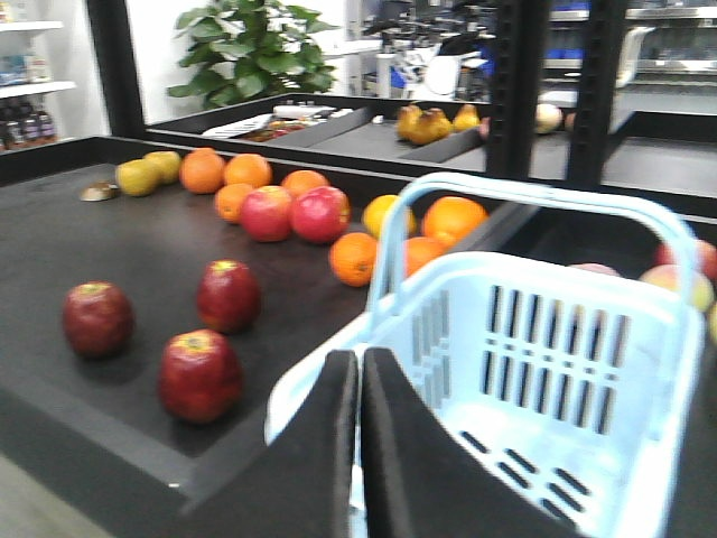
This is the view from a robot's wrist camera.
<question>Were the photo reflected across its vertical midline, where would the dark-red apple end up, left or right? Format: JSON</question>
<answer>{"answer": "right"}</answer>
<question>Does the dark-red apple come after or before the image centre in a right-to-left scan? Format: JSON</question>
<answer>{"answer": "after"}</answer>
